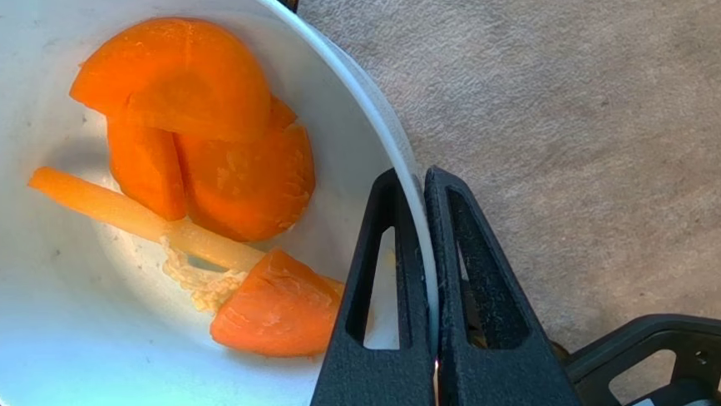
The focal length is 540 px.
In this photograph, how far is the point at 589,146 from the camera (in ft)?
2.389

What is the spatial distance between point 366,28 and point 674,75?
0.415m

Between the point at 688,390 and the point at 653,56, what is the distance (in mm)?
584

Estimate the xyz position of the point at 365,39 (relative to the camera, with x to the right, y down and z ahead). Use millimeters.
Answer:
(8, -219, 716)

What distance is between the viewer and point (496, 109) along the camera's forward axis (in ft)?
2.375

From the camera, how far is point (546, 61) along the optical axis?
2.303 feet

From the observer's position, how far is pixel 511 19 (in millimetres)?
692

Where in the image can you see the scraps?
[209, 141]

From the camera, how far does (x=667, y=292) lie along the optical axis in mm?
782

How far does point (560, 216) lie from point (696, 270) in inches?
8.78

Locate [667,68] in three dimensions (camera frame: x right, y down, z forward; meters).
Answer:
(0.408, -0.178, 0.692)

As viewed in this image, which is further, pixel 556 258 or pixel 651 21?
pixel 556 258

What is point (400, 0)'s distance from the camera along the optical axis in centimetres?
69.9

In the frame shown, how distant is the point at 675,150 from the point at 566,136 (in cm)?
15.2

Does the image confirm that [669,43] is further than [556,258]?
No

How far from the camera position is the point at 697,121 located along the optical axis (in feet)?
2.322

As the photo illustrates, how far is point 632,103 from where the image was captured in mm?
707
